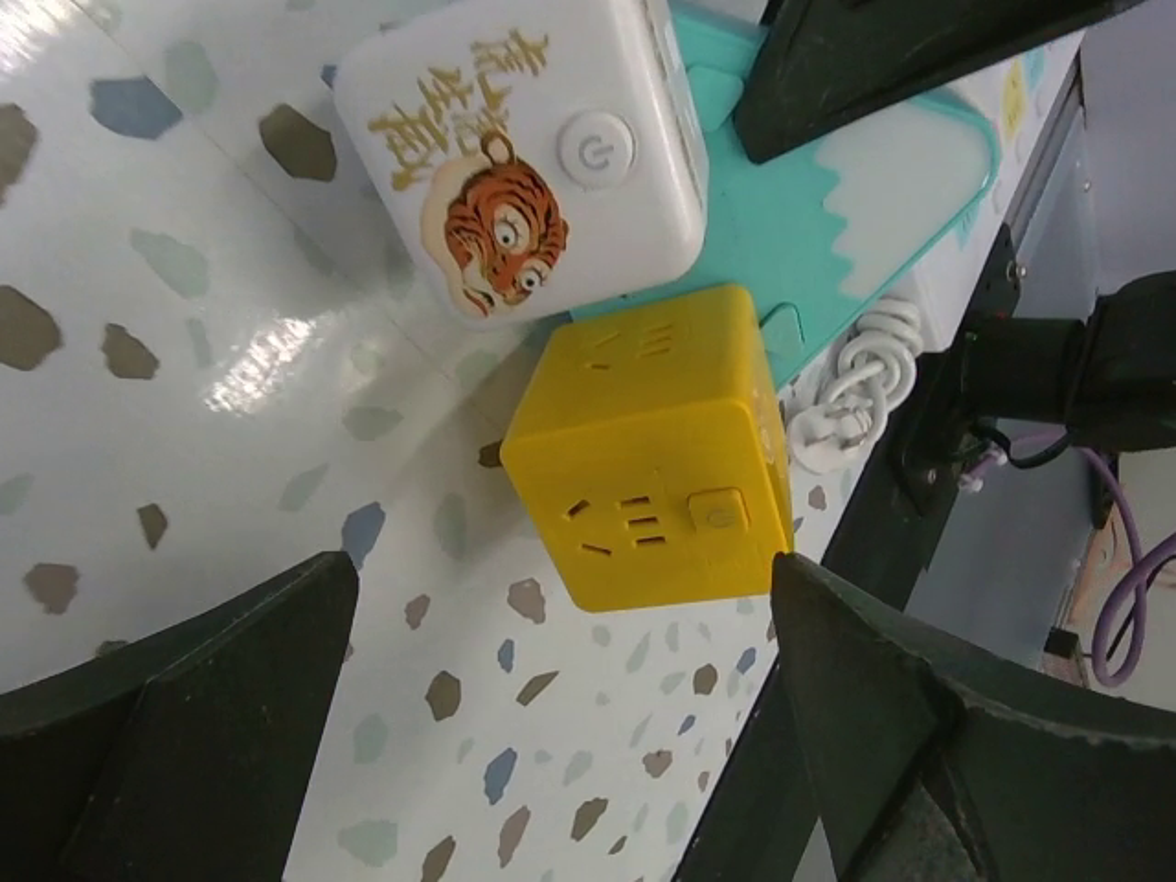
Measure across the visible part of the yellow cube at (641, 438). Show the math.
Physical size ≈ 7.8 cm
Edges: (611, 315), (682, 602)
Size in the image = √((682 − 611)² + (602 − 315)²) = 296 px
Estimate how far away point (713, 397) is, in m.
0.148
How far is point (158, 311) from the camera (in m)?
0.149
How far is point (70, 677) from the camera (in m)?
0.085
